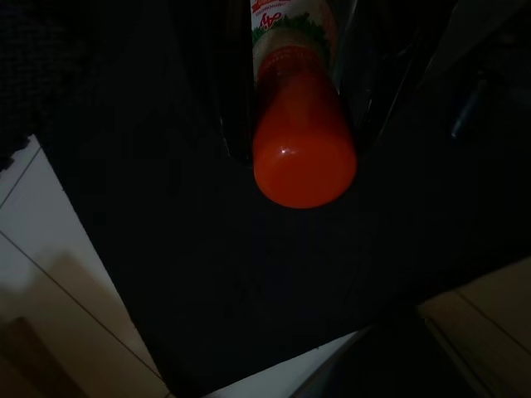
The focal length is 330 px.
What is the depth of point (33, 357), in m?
0.763
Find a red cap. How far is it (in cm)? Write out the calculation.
Position in the image: (303, 147)
Opposite edges: (255, 132), (349, 132)
Size in the image = 349 - 255 = 94 px
Real size: about 2.1 cm
Depth = focal length * real size / size in the image = 330 * 2.1 / 94 = 7.4 cm
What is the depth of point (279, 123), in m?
0.074
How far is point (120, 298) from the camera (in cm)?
73.8
